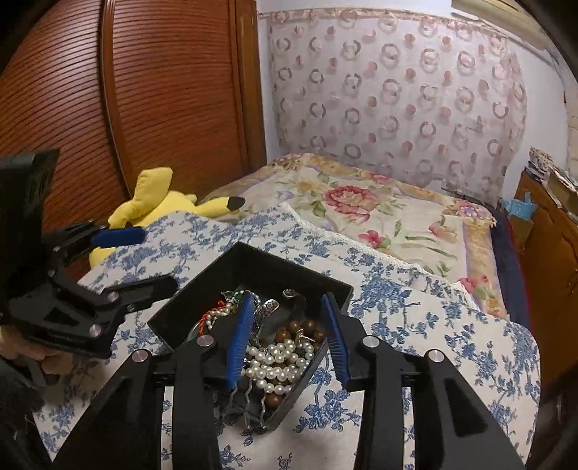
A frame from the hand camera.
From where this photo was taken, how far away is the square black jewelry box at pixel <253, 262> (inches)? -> 9.0in
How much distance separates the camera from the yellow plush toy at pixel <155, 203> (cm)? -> 56.6cm
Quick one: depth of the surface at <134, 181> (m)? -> 0.700m
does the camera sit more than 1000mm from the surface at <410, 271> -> no
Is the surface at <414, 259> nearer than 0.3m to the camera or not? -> no
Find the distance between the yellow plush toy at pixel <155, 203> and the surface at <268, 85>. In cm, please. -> 186.7cm
